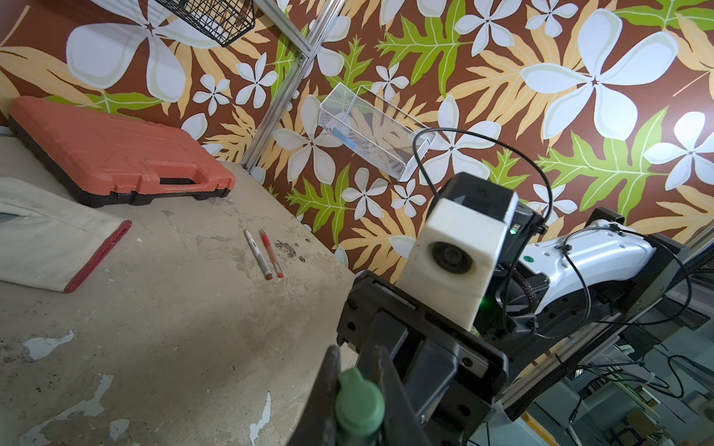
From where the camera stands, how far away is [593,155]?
22.23 inches

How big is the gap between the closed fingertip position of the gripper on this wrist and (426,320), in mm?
76

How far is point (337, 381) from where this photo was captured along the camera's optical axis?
7.6cm

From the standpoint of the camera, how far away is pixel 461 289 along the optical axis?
116mm

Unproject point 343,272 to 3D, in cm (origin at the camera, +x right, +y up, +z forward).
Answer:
(-3.2, -13.3, 67.5)

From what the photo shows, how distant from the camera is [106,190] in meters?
0.345

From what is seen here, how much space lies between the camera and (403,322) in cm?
14.5

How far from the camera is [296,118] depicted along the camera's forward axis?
0.801 metres

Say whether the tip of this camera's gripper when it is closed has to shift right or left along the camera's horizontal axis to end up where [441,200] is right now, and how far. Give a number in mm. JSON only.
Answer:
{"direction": "right", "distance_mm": 38}

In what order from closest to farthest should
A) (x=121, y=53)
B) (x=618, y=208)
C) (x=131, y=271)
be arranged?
1. (x=131, y=271)
2. (x=121, y=53)
3. (x=618, y=208)

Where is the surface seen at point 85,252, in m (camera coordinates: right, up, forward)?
(-0.317, -0.036, 0.293)

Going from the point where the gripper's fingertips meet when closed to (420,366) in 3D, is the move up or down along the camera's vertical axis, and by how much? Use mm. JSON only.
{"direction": "down", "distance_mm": 19}

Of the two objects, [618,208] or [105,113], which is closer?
[105,113]

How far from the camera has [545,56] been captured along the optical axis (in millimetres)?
574

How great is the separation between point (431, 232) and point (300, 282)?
0.462m

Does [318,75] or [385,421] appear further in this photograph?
[318,75]

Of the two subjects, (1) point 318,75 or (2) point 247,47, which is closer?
(2) point 247,47

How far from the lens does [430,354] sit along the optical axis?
131 millimetres

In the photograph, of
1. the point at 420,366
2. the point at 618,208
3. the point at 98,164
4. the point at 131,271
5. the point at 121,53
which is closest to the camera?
the point at 420,366

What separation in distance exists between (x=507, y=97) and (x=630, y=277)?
46.0 cm

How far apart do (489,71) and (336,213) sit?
1.751 feet

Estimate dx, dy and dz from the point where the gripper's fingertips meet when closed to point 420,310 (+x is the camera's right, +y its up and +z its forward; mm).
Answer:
(40, -2, 59)

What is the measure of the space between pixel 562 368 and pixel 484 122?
589 millimetres

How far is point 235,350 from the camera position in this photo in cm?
32.9

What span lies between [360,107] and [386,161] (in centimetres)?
23.1

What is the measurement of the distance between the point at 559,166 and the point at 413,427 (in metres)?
0.722

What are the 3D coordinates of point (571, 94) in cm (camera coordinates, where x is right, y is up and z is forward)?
(49.1, 26.7, 56.6)
